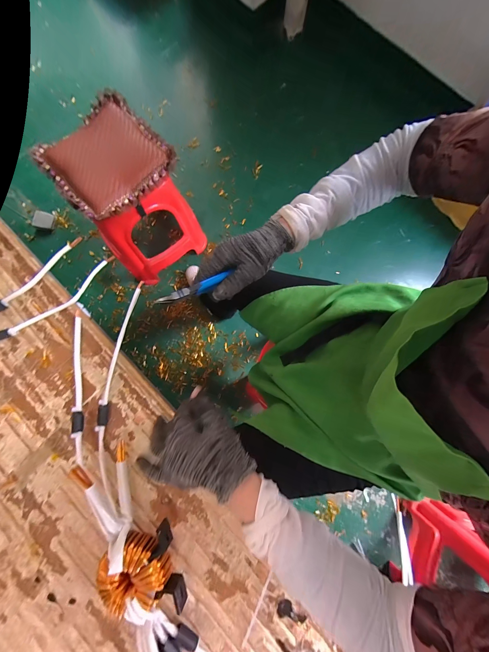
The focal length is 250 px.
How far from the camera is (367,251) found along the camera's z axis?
49.88 inches

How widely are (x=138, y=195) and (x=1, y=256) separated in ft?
1.40

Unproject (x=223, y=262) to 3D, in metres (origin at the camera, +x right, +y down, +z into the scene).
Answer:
(-0.027, -0.083, 0.329)

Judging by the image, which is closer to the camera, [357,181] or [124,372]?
[357,181]

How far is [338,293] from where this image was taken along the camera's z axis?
52.6 cm

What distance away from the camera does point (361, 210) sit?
367mm

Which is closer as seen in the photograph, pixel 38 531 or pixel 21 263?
pixel 38 531

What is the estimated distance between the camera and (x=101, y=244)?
3.972 feet

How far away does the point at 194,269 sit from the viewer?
113.6 cm

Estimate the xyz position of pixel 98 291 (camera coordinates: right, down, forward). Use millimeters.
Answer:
(-687, -163, 1179)

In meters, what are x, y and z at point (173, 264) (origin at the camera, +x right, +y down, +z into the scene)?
(-0.333, -0.286, 1.178)

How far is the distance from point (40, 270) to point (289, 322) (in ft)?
1.58

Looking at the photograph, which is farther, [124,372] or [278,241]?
[124,372]

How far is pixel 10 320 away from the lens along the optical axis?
424 millimetres

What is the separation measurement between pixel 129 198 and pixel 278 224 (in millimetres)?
621

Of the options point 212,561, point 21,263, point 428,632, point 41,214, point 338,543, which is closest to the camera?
point 428,632

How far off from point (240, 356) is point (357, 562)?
0.88 m

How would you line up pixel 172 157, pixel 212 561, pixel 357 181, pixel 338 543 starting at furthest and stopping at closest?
pixel 172 157, pixel 212 561, pixel 357 181, pixel 338 543

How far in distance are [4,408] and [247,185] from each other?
1.33m

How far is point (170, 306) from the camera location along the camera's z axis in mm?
1152

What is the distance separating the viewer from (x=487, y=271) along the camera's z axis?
0.711 feet

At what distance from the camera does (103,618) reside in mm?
351

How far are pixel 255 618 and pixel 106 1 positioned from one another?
2.54 m
